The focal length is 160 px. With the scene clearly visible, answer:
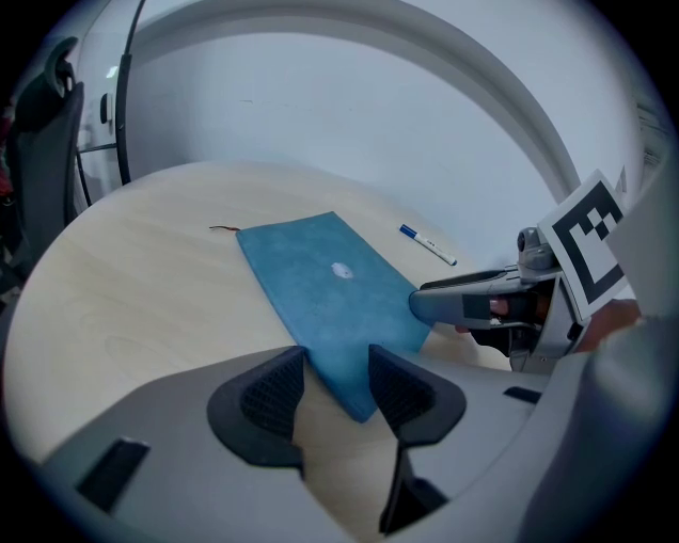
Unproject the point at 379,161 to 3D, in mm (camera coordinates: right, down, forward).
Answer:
(174, -481, 611)

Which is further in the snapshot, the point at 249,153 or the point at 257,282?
the point at 249,153

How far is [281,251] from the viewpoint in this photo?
16.5 cm

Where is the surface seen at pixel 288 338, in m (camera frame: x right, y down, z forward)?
(-0.038, 0.050, 0.112)

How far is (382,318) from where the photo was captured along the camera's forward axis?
0.468ft

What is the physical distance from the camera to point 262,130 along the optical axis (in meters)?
0.538

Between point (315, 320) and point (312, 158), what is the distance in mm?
743

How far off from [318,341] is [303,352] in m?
0.016

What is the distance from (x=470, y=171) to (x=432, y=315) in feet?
2.852

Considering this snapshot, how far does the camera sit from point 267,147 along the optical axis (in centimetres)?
59.0

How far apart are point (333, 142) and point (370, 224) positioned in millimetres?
526

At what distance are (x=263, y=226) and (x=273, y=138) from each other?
0.683 m

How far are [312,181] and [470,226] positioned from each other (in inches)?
34.63

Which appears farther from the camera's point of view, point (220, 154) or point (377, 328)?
point (220, 154)

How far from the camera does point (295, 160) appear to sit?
62.9 centimetres

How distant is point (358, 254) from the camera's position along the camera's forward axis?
0.654ft

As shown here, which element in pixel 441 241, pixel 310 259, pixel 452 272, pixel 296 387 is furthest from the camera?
pixel 441 241

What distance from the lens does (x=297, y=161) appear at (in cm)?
63.1

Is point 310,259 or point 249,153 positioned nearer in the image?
point 310,259

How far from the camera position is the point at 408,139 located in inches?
21.05

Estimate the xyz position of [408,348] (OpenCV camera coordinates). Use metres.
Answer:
(0.065, 0.073, 0.137)

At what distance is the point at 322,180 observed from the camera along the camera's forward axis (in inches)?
19.11

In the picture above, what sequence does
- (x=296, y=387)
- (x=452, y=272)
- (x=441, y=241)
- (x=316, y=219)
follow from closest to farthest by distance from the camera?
1. (x=296, y=387)
2. (x=316, y=219)
3. (x=452, y=272)
4. (x=441, y=241)
